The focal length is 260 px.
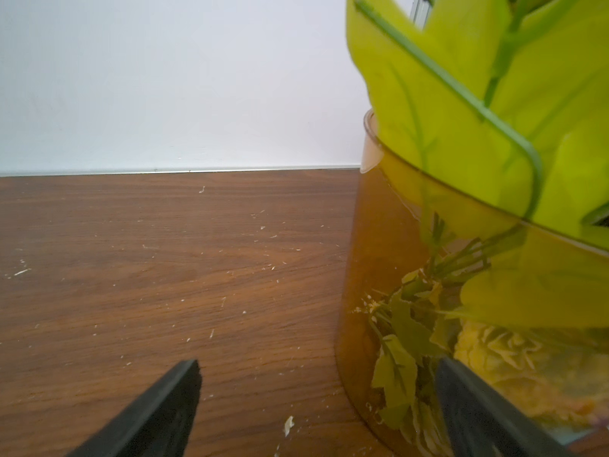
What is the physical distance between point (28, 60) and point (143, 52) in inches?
5.20

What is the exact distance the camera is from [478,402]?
0.071 meters

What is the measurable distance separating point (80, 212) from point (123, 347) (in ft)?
0.781

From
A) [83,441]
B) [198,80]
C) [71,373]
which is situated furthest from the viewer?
[198,80]

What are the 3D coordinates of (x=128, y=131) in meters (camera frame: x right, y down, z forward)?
(-0.262, -0.135, 0.385)

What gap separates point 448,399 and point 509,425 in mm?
26

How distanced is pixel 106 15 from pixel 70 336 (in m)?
0.349

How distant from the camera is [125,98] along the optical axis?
0.365 meters

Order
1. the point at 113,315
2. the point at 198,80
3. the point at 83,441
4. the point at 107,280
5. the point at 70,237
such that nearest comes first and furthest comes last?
1. the point at 83,441
2. the point at 113,315
3. the point at 107,280
4. the point at 70,237
5. the point at 198,80

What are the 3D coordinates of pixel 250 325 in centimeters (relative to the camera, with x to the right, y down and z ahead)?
(-4.7, 8.0, 22.5)

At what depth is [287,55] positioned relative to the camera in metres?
0.391

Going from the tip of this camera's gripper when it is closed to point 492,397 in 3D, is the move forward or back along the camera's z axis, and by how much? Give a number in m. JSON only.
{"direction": "back", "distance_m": 0.022}

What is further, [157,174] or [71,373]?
[157,174]

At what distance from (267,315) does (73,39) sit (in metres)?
0.399

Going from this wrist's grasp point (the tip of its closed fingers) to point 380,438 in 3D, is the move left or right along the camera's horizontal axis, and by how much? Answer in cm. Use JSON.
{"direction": "right", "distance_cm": 4.3}

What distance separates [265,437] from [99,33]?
45.3cm

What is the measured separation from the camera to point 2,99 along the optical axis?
0.334 m

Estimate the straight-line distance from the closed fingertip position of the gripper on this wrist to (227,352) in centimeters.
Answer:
13.5

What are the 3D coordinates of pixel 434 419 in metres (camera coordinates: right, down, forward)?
(0.070, 0.096, 0.137)

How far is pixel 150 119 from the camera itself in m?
0.384

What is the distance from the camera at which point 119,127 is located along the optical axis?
0.380m

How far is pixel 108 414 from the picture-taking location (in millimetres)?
167

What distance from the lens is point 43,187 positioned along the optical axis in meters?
0.388

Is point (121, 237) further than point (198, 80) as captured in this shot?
No

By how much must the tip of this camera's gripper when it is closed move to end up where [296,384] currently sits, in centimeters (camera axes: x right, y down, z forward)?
(-1.1, 5.6, 9.5)

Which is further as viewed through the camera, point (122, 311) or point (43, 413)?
point (122, 311)

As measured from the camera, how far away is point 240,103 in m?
0.405
